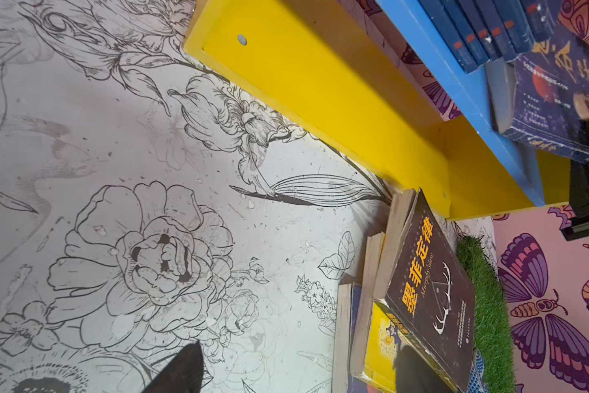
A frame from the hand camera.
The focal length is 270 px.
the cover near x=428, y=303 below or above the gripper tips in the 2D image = above
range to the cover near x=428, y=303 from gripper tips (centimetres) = 28.5
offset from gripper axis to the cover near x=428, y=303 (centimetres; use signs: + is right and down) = 15.8, 15.5
